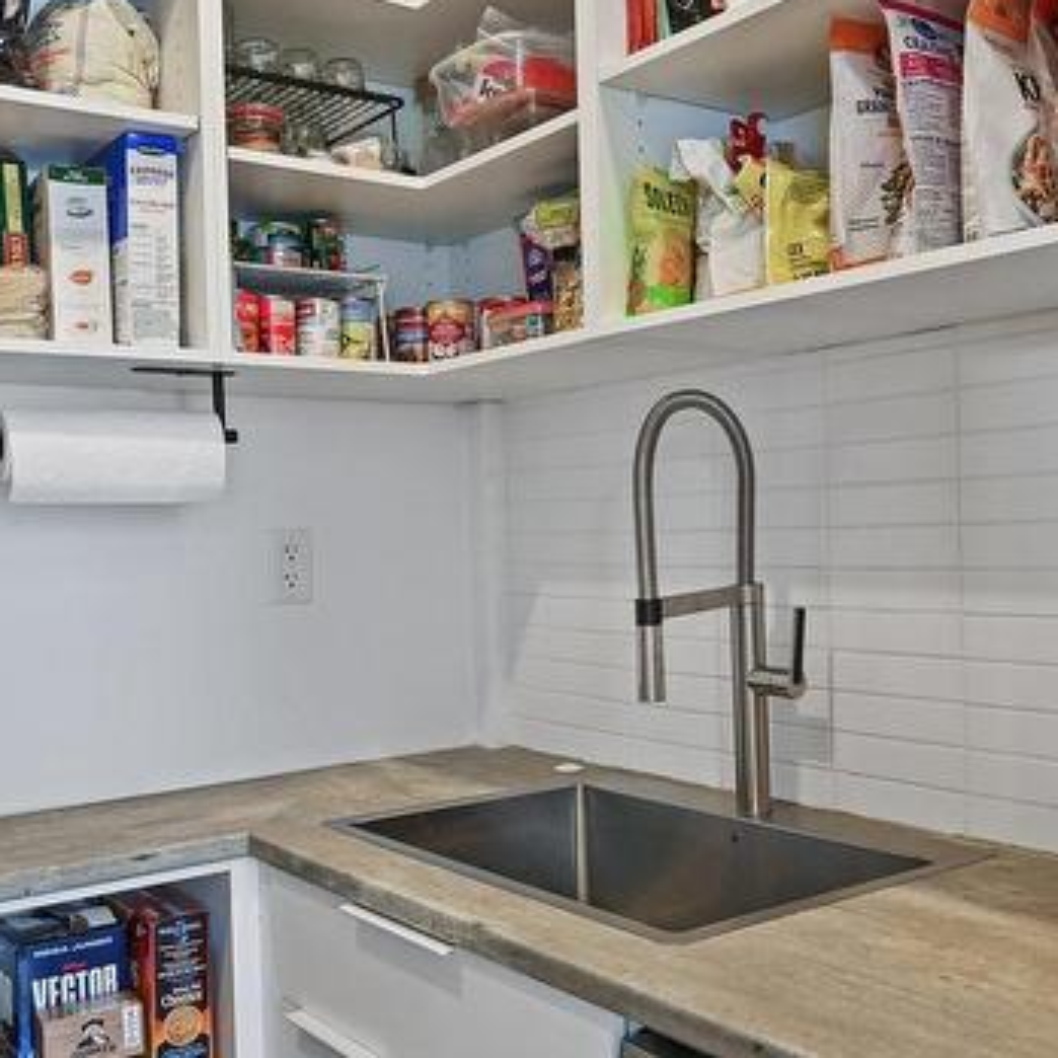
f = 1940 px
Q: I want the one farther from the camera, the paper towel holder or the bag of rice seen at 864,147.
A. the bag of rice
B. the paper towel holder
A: B.
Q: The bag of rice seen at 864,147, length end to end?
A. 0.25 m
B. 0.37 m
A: A.
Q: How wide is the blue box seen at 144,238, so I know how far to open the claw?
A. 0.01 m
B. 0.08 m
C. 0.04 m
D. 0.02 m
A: B.
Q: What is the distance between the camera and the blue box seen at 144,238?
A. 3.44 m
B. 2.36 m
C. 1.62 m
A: B.
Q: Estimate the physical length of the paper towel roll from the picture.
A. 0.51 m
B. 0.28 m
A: B.
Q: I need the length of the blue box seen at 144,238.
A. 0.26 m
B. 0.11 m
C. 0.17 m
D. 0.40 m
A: A.
